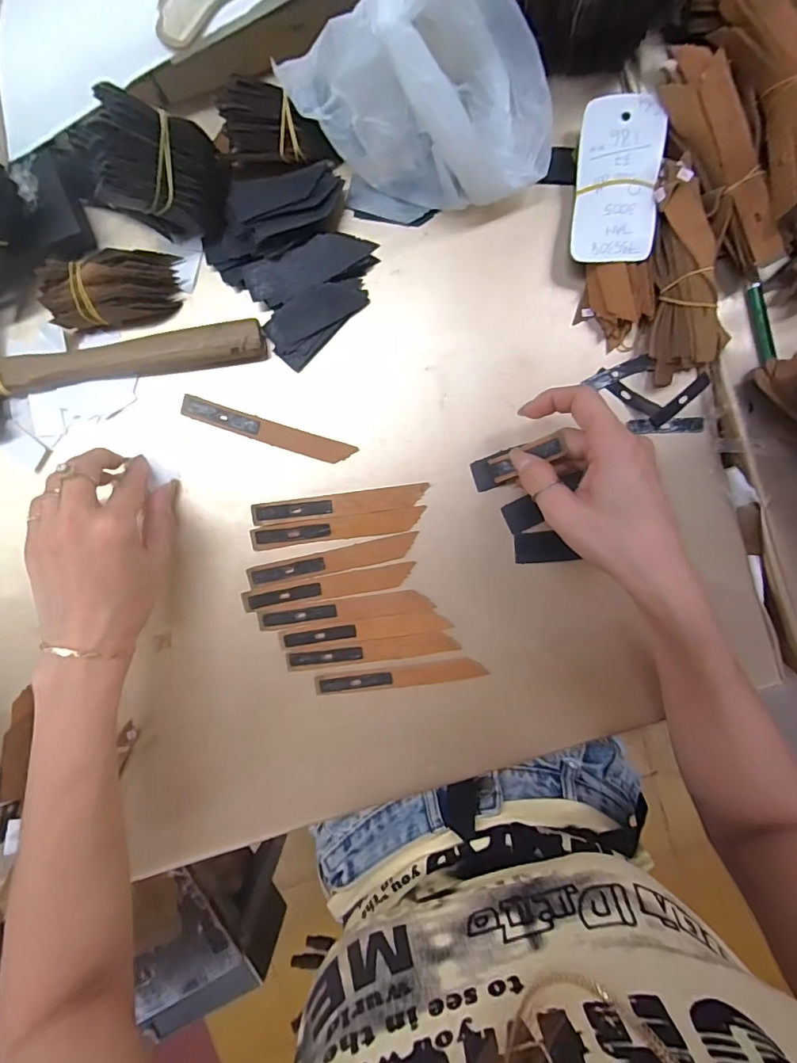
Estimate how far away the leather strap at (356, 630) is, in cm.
35.3
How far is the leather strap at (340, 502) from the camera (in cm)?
34.7
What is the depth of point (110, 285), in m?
0.308
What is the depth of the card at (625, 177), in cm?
31.8
